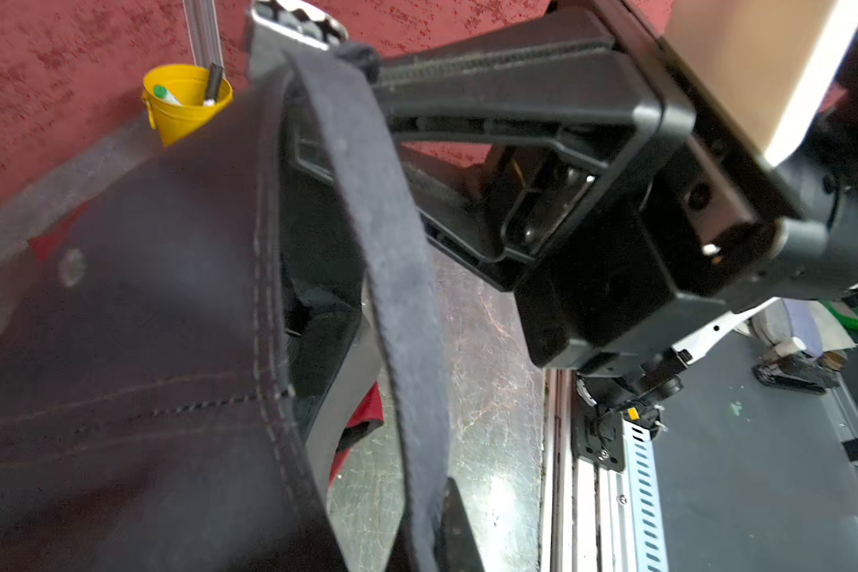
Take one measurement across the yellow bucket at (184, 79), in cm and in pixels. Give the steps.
Real size ≈ 9.2 cm
Edge pixels: (148, 116), (207, 77)
Apparent size = √((207 - 148)² + (116 - 77)²) = 71 px
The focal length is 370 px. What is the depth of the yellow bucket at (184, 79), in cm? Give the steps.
Distance from the camera = focal length · real size / apparent size = 370 · 9.2 / 71 = 47.9 cm
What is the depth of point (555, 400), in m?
0.507
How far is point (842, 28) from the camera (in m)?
0.067
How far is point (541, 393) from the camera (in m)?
0.506
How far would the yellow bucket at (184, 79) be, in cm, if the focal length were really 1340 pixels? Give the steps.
Distance from the camera = focal length · real size / apparent size = 1340 · 9.2 / 71 = 173.6 cm
